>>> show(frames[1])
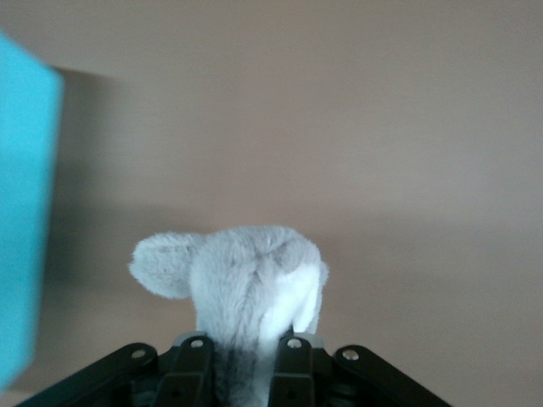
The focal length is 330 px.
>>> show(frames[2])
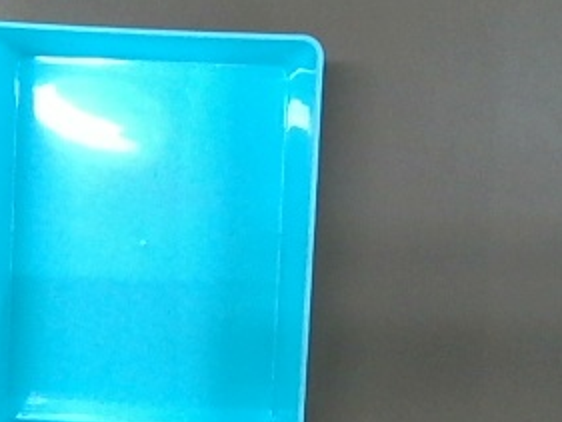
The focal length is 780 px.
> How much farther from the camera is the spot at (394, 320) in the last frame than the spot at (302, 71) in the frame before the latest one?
33.1 centimetres.
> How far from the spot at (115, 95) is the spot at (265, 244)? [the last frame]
17.3 centimetres.
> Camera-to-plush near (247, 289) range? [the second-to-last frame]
13.8 centimetres.
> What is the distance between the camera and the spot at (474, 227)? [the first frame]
36.2 centimetres.
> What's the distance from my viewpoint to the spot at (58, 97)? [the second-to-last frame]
30.5 centimetres.
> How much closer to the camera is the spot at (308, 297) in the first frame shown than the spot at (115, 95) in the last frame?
45.8 centimetres.
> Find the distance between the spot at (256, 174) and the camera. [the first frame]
33.7 centimetres.
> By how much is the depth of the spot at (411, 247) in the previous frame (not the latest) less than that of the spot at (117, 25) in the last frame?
25.6 centimetres.
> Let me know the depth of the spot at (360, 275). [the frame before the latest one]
35.8 centimetres.
